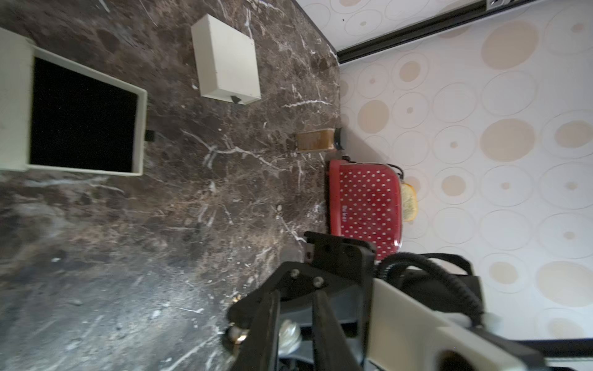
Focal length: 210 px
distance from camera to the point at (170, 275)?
approx. 9.4 in
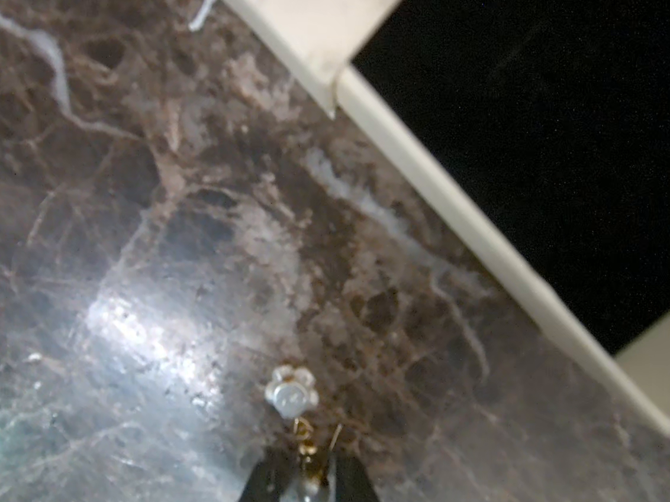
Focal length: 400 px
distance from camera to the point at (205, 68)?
approx. 3.0 in
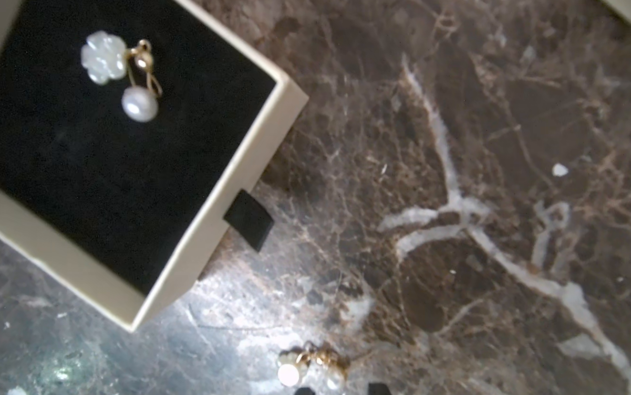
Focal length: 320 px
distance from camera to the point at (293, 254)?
approx. 4.4 in
